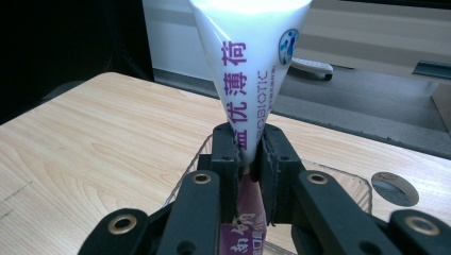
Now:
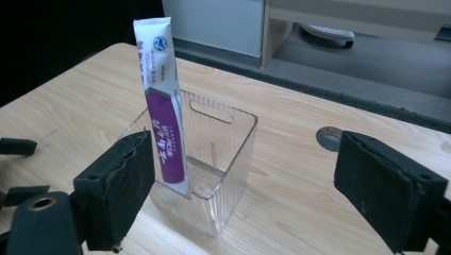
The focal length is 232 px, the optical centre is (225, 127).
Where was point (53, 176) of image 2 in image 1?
out of view
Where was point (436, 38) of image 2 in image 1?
[413, 72]
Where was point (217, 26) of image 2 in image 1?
[202, 57]
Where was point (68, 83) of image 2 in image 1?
[42, 120]
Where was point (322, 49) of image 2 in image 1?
[304, 81]
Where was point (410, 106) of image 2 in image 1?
[394, 136]
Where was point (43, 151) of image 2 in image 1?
[0, 223]
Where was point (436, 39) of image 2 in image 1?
[414, 73]
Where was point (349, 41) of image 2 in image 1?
[328, 74]
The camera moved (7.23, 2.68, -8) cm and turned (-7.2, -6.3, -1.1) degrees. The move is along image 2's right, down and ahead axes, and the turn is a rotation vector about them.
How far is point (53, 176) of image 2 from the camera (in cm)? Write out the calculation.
In image 1: out of view, so can't triangulate
Depth by eye ≈ 32.0 cm
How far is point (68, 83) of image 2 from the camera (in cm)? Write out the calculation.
In image 1: (42, 120)
Lens distortion: small
Without the rotation = (42, 120) rotated by (7.2, 6.3, 1.1) degrees = (79, 89)
Disparity in x = 79 − 68 = 11 px
Pixels from centre = 79 − 225 = -146 px
Depth = (focal length × move right − pixels from centre × move ahead) / disparity = (232 × 7.23 − (-146) × (-8)) / 11 = (1677.36 − 1168) / 11 = 509.36 / 11 = 46.3 cm
